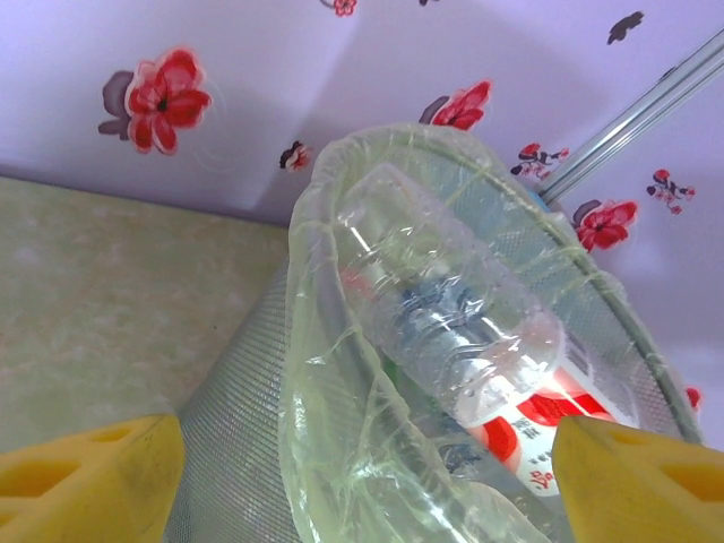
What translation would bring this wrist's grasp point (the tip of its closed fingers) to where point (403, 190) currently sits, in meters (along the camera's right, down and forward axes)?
(0.018, -0.067, 0.113)

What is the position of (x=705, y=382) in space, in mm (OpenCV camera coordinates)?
(457, 149, 585)

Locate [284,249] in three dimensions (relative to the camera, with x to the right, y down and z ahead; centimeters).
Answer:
(-9.8, -2.7, 56.3)

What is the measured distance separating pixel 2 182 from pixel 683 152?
0.821 m

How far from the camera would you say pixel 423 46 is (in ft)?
1.500

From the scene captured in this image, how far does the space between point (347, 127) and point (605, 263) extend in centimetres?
46.2

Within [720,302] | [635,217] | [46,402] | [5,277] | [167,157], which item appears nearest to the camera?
[46,402]

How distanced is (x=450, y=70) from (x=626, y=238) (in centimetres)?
39.4

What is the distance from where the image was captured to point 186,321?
0.425 m

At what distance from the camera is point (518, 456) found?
18.9 centimetres

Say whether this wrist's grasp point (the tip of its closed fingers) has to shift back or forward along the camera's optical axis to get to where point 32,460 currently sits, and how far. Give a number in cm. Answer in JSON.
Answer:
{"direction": "back", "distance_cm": 2.4}

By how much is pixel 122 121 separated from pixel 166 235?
0.387 feet

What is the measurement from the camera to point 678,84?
62.7 cm

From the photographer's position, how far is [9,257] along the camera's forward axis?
1.189 feet

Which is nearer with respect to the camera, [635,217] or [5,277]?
[5,277]

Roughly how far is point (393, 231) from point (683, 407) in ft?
0.766

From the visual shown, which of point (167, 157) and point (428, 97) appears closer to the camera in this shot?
point (167, 157)

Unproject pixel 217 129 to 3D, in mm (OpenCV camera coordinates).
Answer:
(-148, -146, 456)

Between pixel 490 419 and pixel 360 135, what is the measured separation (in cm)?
14.4

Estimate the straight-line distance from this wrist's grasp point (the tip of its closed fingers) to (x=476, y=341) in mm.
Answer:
109

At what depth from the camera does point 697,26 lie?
569 millimetres

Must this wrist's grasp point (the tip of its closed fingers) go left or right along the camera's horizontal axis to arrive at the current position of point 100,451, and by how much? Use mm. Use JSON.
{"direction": "left", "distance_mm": 45}

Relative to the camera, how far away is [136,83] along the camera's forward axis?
38.8 centimetres

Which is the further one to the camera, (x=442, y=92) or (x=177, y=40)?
(x=442, y=92)

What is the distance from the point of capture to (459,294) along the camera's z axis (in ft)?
0.650

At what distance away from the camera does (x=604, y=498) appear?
7.5 cm

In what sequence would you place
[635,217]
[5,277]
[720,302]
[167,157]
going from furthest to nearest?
[635,217], [720,302], [167,157], [5,277]
